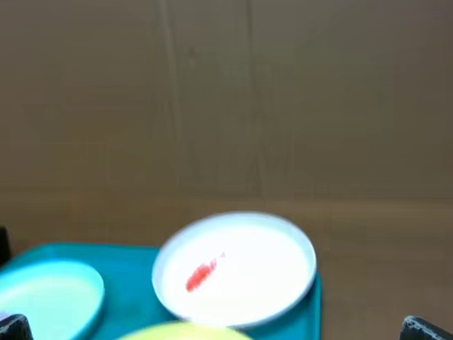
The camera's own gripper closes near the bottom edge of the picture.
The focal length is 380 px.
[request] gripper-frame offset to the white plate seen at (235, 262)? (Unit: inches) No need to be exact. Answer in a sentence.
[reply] In the gripper's frame, the offset from the fingertips to the white plate seen at (235, 262) is 1 inch right, 8 inches down and 13 inches forward.
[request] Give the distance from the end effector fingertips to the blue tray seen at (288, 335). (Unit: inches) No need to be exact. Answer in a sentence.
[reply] The straight-line distance between the gripper tips and the blue tray seen at (288, 335) is 12 inches.
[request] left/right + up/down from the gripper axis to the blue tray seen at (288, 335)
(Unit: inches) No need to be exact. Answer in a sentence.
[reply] In the gripper's own frame, pointing the fingers straight at the blue tray seen at (288, 335) calls for a shift of 3 inches right and 8 inches down.
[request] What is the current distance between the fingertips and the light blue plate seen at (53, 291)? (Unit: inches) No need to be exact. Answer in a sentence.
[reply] The distance separating the light blue plate seen at (53, 291) from the fingertips is 17 inches.
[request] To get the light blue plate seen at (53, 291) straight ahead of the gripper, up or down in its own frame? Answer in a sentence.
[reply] To aim directly at the light blue plate seen at (53, 291), the end effector must shift, in its own frame, down.
